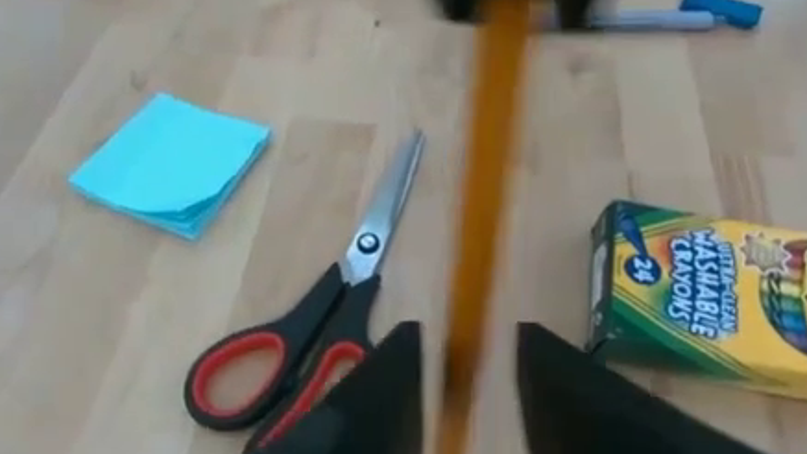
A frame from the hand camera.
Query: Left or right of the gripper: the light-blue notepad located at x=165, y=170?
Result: Left.
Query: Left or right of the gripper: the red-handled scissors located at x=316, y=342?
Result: Left.
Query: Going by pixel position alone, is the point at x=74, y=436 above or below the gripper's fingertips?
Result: Below.
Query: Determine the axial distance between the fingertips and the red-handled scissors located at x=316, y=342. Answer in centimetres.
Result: 13.5 centimetres.
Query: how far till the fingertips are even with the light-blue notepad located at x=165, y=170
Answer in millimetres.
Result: 209 millimetres.
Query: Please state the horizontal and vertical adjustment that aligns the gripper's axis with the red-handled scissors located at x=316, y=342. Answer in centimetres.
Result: 5.5 centimetres left, then 7.3 centimetres down.
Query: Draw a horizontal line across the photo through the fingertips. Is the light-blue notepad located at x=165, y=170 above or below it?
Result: Above.
